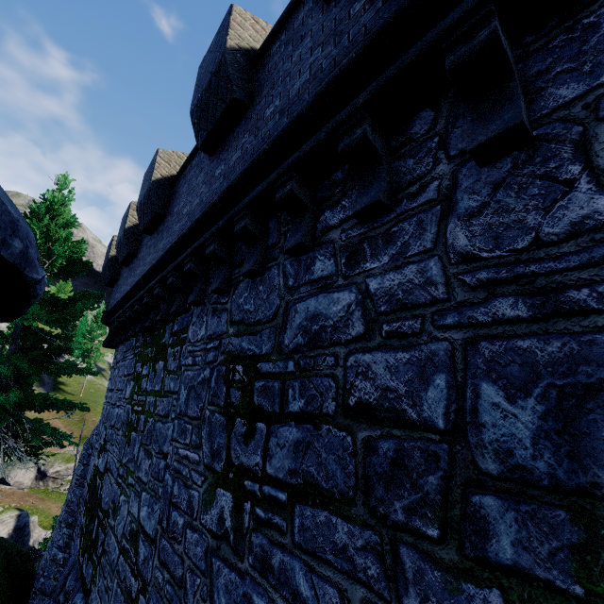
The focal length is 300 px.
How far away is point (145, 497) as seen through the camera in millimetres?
5609

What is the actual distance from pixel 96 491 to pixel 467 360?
1106 centimetres

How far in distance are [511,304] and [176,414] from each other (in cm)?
540

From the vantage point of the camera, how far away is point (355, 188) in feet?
10.0

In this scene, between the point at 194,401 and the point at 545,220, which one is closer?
the point at 545,220

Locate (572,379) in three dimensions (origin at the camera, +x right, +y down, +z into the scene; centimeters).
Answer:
(134, 38, 149)

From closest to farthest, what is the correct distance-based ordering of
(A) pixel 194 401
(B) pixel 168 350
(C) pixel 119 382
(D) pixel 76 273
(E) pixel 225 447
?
(E) pixel 225 447, (A) pixel 194 401, (B) pixel 168 350, (C) pixel 119 382, (D) pixel 76 273

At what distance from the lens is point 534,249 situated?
1738mm

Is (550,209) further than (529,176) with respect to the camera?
No

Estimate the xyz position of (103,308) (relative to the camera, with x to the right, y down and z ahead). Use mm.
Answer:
(-36755, 1135, 55875)

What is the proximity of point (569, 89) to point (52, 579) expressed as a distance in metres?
16.3

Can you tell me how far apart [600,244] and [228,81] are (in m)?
4.86

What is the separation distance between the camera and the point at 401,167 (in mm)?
2646

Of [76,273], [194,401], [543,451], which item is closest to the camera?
[543,451]

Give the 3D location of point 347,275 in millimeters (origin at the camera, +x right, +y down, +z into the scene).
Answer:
(433, -254, 2857)

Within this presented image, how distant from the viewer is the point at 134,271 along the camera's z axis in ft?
30.7

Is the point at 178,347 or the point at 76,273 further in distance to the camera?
the point at 76,273

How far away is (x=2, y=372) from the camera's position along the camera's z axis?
28.7ft

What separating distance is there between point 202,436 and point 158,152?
6.98 metres

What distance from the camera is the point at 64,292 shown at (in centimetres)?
6769

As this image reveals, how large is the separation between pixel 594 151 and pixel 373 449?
2260 millimetres

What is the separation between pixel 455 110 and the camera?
2355 millimetres

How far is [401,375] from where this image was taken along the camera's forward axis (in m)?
2.20
